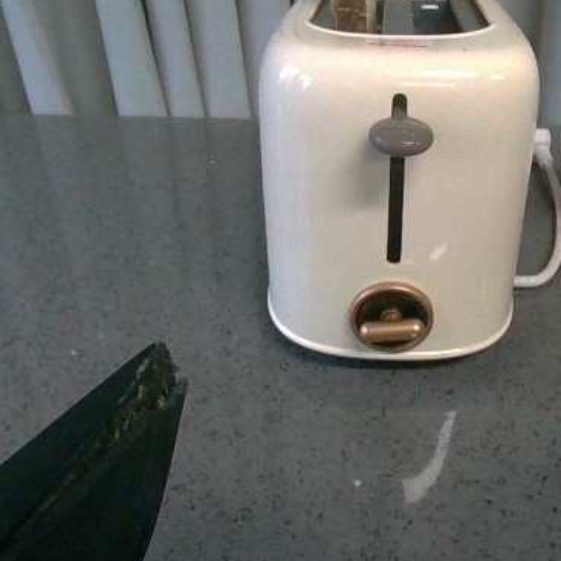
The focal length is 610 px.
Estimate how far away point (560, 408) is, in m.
0.294
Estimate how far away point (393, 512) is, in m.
0.245
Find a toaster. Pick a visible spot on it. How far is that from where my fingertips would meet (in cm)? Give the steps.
Where the fingertips would meet: pixel (418, 351), depth ≈ 10.2 cm
Toaster: pixel (398, 129), depth ≈ 22.2 cm
Forward = object depth - fingertip depth = 22.2 - 10.2 = 12.0 cm
Right of the fingertips ≈ 0.3 cm
Down from the fingertips ≈ -5.5 cm
Total distance = √(forward² + right² + down²) = √(12.0² + 0.3² + (-5.5)²) = 13.2 cm
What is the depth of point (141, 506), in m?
0.086
